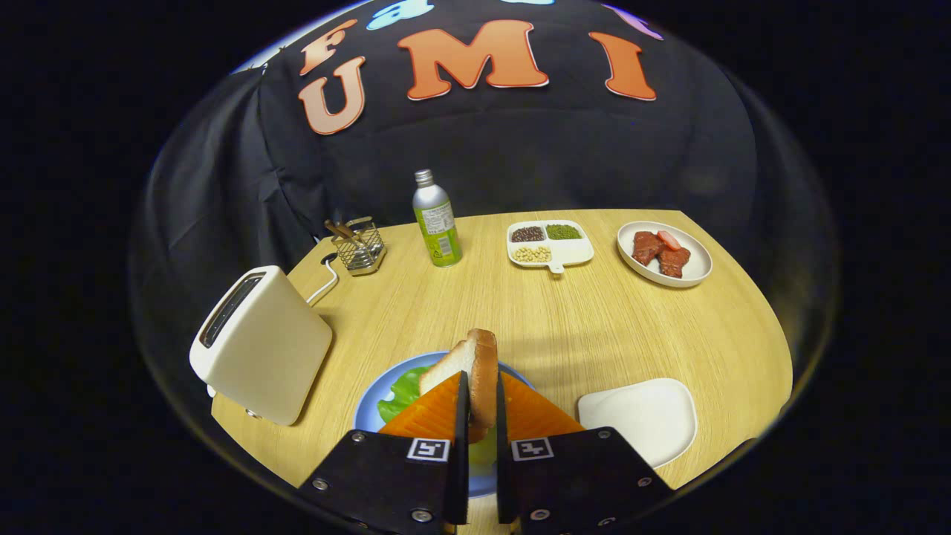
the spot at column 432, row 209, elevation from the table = 13.2 cm
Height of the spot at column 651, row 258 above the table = 2.2 cm
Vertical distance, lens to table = 27.2 cm
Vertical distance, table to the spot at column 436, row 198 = 15.0 cm
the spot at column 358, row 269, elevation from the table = 1.7 cm
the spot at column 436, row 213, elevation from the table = 12.3 cm
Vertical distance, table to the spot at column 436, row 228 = 9.3 cm
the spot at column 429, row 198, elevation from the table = 15.4 cm
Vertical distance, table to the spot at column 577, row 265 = 0.0 cm
